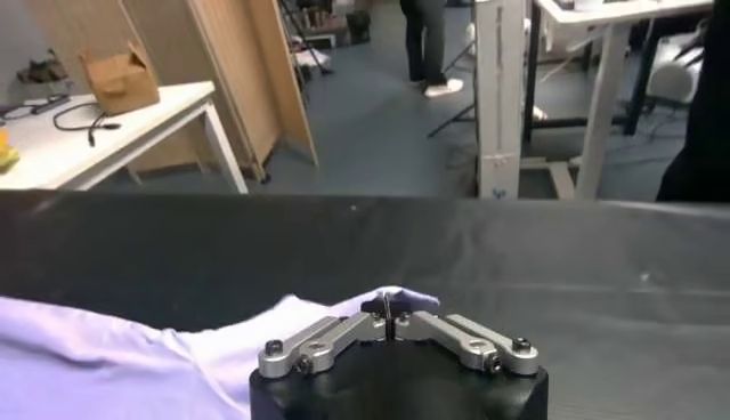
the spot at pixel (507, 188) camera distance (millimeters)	1257
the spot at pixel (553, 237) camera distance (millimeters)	393
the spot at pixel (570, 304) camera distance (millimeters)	322
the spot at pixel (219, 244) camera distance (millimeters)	495
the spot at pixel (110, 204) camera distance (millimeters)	659
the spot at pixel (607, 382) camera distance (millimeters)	264
